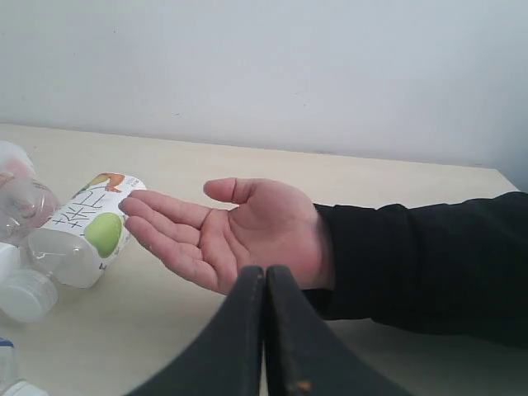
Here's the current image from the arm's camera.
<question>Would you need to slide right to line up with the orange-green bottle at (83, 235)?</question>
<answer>No</answer>
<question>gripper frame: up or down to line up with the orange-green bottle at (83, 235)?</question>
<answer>Down</answer>
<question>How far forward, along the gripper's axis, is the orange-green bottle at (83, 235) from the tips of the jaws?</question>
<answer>0.212m</answer>
